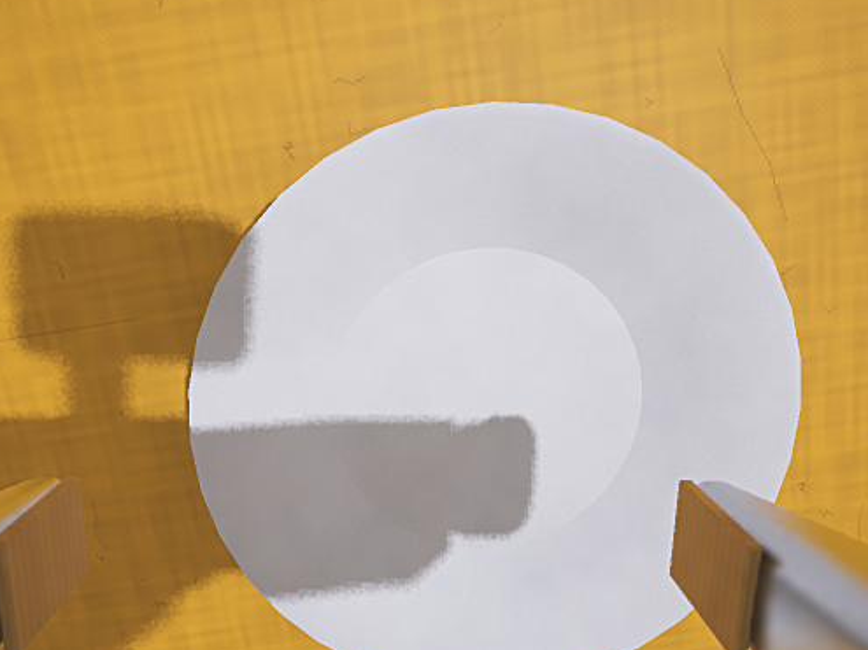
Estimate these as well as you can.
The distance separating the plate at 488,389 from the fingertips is 8 centimeters.
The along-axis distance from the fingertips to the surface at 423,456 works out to 7 centimeters.
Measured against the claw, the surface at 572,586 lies right.
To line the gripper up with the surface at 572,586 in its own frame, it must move 5 centimeters down.
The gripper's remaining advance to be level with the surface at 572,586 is 7 centimeters.
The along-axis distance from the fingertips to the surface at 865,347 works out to 8 centimeters.
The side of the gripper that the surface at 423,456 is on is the right.
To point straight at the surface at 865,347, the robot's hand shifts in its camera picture up.
